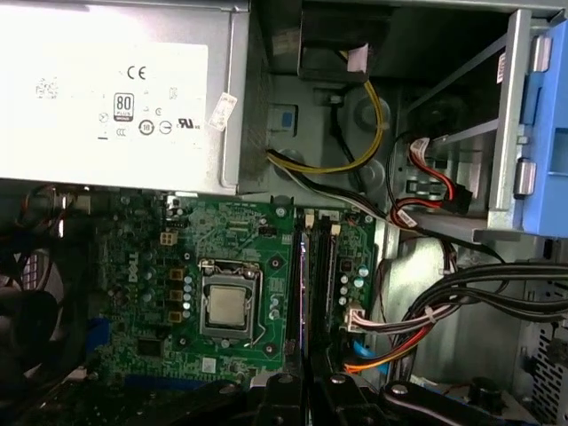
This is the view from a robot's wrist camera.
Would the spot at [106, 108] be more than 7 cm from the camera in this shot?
yes
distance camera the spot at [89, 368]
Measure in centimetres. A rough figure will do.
29 cm
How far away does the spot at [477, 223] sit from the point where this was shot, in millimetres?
168 mm
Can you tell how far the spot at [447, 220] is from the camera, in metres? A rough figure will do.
0.19 m
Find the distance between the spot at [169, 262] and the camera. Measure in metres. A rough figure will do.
0.30 m
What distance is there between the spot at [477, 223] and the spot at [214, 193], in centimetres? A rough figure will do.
12 cm
